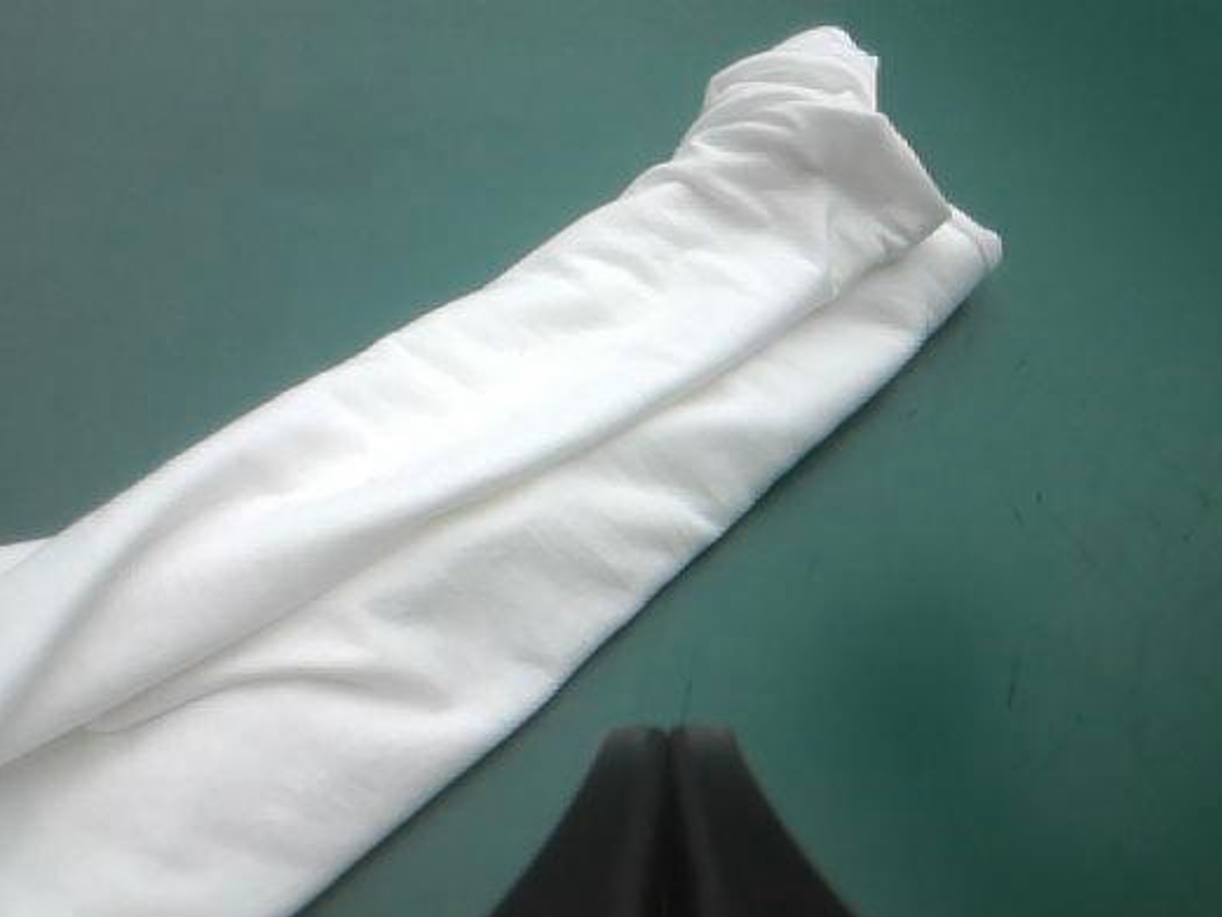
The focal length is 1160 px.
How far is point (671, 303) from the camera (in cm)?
42.7
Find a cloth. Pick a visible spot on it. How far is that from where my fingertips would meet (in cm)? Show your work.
Where the fingertips would meet: at (679, 809), depth ≈ 12.0 cm
Cloth: at (191, 693), depth ≈ 33.1 cm
Ahead = object depth − fingertip depth = 33.1 − 12.0 = 21.1 cm
Right of the fingertips ≈ -13.6 cm
Down from the fingertips ≈ 2.2 cm
Distance = √(ahead² + right² + down²) = √(21.1² + (-13.6)² + 2.2²) = 25.2 cm
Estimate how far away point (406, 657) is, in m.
0.35
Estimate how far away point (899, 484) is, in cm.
41.7
